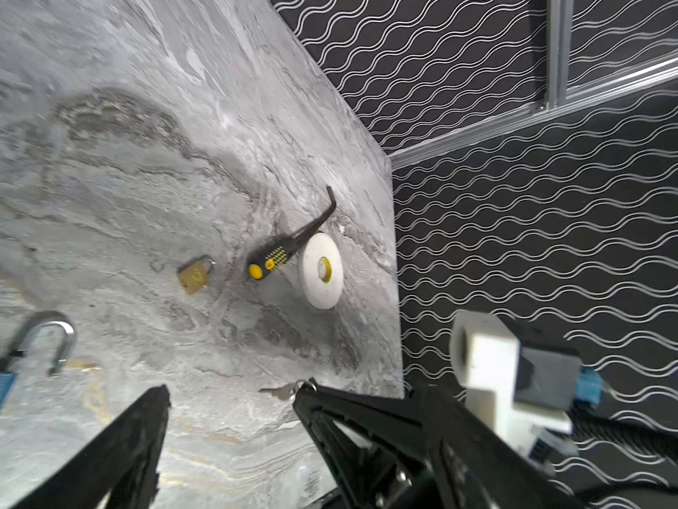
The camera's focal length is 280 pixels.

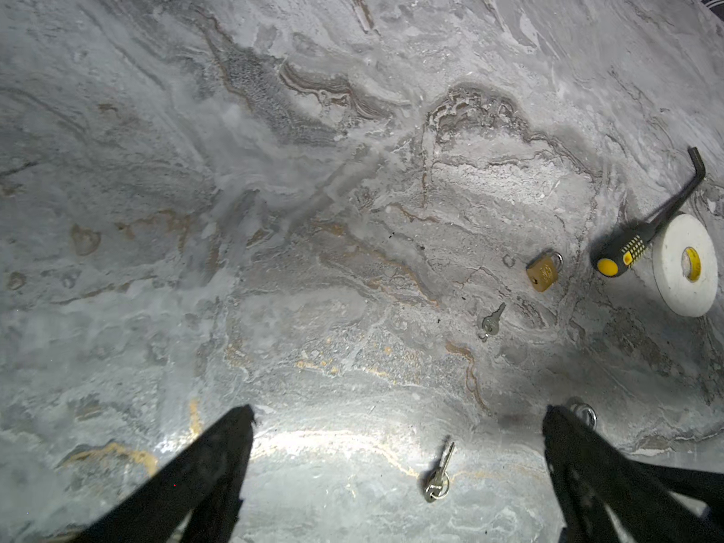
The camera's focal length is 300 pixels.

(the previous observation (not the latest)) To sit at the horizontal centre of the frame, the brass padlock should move right.
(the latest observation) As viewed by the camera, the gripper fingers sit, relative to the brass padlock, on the left.
